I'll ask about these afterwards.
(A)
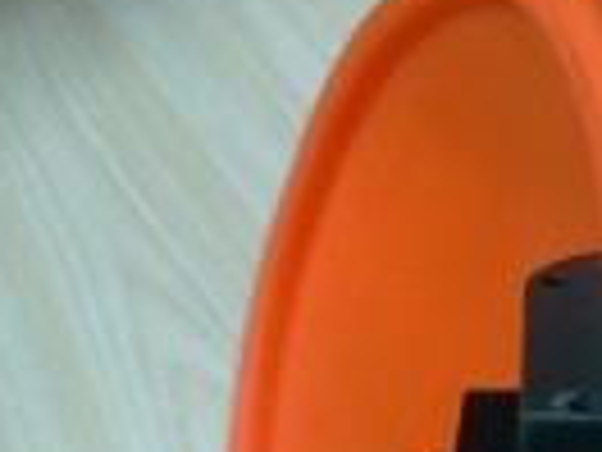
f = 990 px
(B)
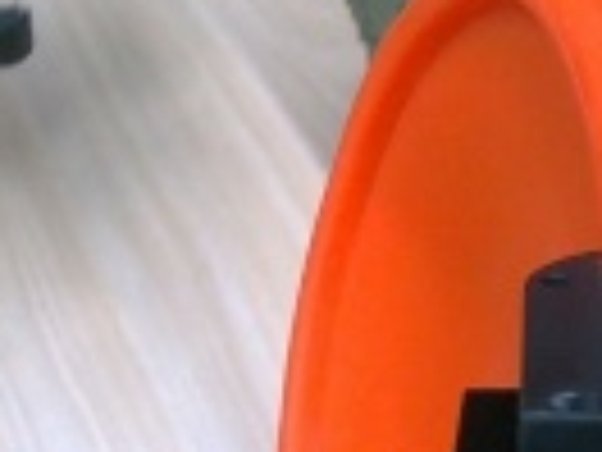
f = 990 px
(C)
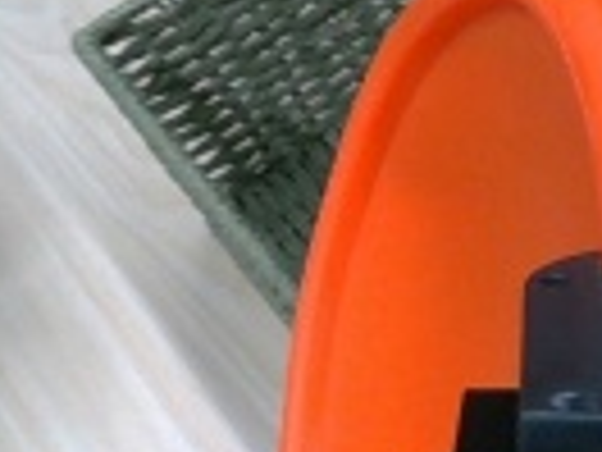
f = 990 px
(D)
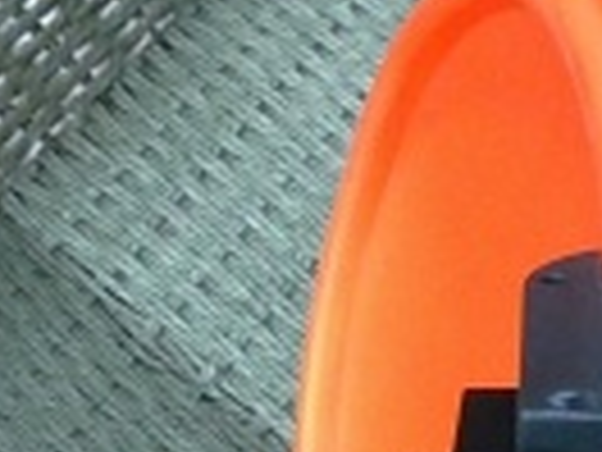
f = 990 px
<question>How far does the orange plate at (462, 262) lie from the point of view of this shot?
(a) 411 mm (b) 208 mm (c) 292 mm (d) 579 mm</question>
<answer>b</answer>
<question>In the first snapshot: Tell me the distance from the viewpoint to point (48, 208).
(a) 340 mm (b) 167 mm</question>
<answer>a</answer>
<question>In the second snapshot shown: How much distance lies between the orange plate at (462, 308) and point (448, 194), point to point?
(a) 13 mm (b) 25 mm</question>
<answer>b</answer>
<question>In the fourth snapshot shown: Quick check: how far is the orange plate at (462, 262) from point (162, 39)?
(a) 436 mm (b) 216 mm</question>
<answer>b</answer>
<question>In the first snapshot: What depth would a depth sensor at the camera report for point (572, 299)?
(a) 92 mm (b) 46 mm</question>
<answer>a</answer>
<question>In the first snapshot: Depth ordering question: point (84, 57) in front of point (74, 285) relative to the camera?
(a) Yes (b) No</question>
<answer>b</answer>
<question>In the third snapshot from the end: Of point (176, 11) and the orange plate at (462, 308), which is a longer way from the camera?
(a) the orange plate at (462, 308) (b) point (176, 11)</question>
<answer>b</answer>
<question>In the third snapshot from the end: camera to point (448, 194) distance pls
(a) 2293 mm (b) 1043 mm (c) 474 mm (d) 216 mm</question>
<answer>d</answer>
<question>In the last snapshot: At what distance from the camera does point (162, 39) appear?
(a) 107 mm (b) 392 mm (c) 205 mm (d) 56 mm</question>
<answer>b</answer>
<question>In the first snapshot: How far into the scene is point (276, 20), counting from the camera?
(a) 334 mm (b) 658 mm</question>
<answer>a</answer>
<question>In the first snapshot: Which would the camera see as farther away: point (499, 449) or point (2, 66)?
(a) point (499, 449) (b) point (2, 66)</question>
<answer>b</answer>
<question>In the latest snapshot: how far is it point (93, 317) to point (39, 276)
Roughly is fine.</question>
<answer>30 mm</answer>
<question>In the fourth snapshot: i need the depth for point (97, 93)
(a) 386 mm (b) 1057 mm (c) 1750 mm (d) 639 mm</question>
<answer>a</answer>
